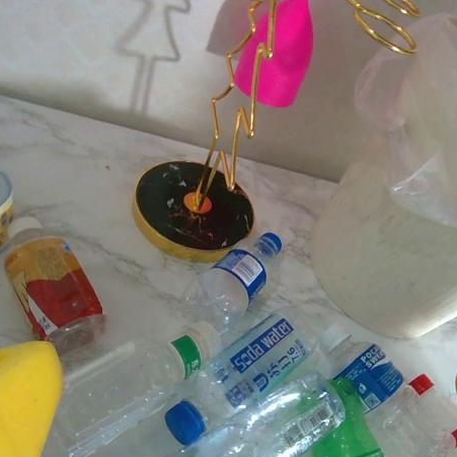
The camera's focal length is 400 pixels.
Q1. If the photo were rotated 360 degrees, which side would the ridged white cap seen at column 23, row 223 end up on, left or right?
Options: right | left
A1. left

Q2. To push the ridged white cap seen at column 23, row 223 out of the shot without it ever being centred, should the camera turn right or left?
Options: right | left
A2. right

